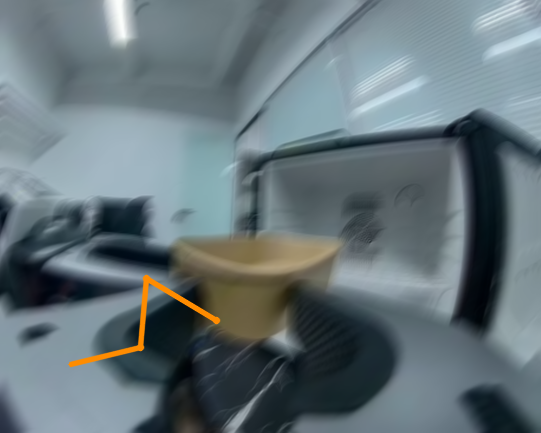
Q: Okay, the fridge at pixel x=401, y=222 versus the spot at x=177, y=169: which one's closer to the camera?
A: the fridge at pixel x=401, y=222
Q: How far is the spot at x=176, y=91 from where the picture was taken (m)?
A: 2.18 metres
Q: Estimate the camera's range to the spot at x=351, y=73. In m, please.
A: 0.86 metres
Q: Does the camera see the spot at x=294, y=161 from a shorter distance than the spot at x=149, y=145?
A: yep
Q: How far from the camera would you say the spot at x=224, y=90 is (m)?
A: 2.58 metres
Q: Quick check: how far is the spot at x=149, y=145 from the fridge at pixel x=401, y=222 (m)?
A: 2.76 metres
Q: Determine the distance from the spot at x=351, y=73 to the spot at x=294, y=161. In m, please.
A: 1.01 metres
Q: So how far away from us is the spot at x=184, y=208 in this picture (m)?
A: 2.26 metres
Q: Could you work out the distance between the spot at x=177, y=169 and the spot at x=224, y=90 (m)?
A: 1.66 metres
